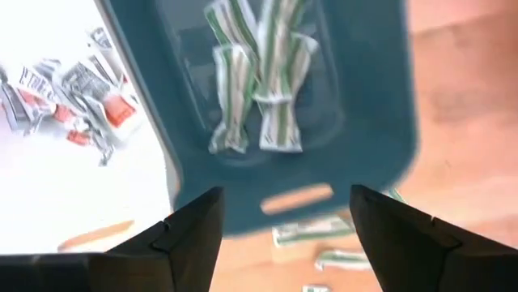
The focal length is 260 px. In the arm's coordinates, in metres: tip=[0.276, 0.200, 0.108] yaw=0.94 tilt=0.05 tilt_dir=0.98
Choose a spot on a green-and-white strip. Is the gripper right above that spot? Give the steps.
Green-and-white strip: at (279, 139)
Going straight down, the gripper lands at: (268, 130)
Error right in the image ≈ 0.009 m
Error up in the image ≈ -0.007 m
Image right, in the arm's axes = (cos(yaw), sin(yaw)) = (cos(0.94), sin(0.94)) = (0.590, 0.808)
Image up, in the arm's axes = (-sin(yaw), cos(yaw)) = (-0.808, 0.590)
Move = error right × image right + error up × image up = 0.009 × (0.590, 0.808) + (-0.007) × (-0.808, 0.590) = (0.011, 0.003) m
Goal = tip + move = (0.276, 0.200) + (0.011, 0.003) = (0.287, 0.203) m
Distance to move = √(0.011² + 0.003²) = 0.011 m
Lined up (within 0.02 m)? 0.011 < 0.02, so yes
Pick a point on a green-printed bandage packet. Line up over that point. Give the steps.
Green-printed bandage packet: at (235, 57)
Going straight down, the gripper lands at: (268, 130)
Error right in the image ≈ -0.024 m
Error up in the image ≈ 0.053 m
Image right, in the arm's axes = (cos(yaw), sin(yaw)) = (cos(0.94), sin(0.94)) = (0.590, 0.808)
Image up, in the arm's axes = (-sin(yaw), cos(yaw)) = (-0.808, 0.590)
Move = error right × image right + error up × image up = -0.024 × (0.590, 0.808) + 0.053 × (-0.808, 0.590) = (-0.057, 0.012) m
Goal = tip + move = (0.276, 0.200) + (-0.057, 0.012) = (0.219, 0.212) m
Distance to move = √((-0.057)² + 0.012²) = 0.058 m
Already lined up (within 0.02 m)? 0.058 ≥ 0.02, so no
